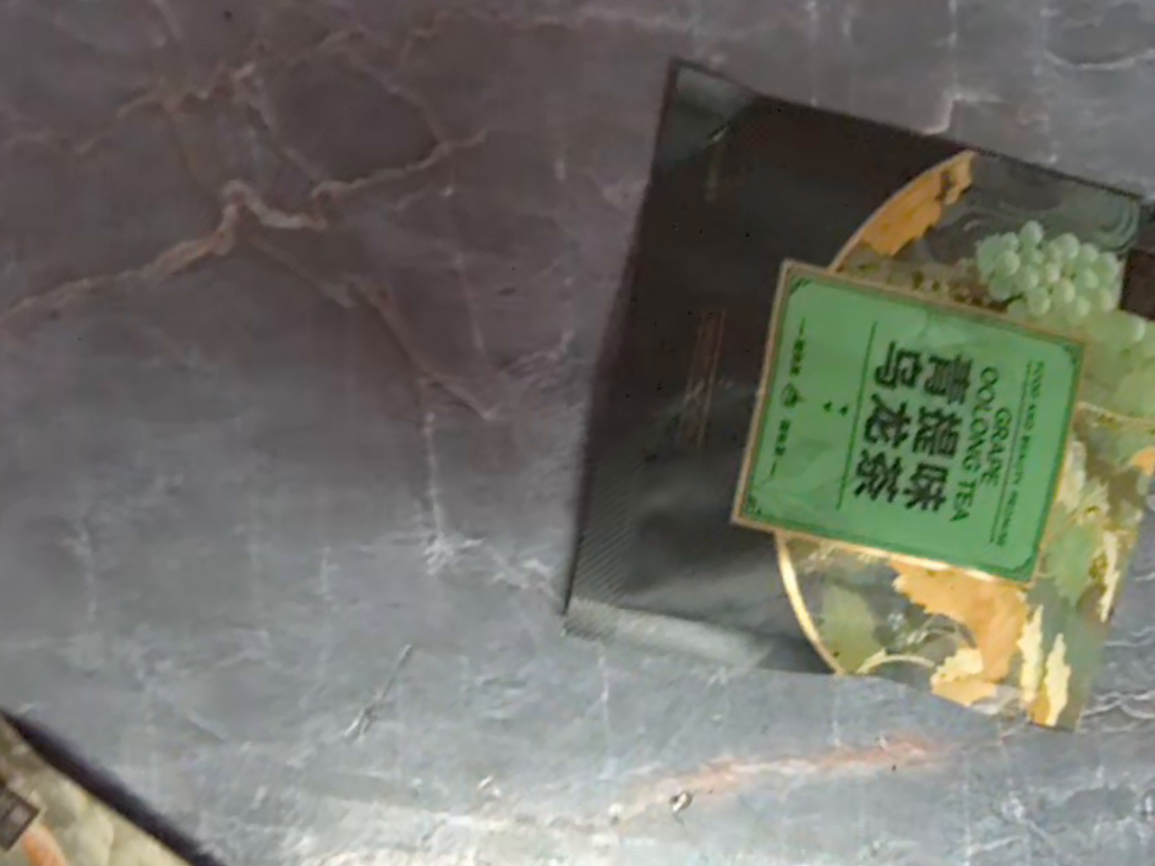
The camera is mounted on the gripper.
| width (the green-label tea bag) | 90 mm |
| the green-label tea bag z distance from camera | 174 mm |
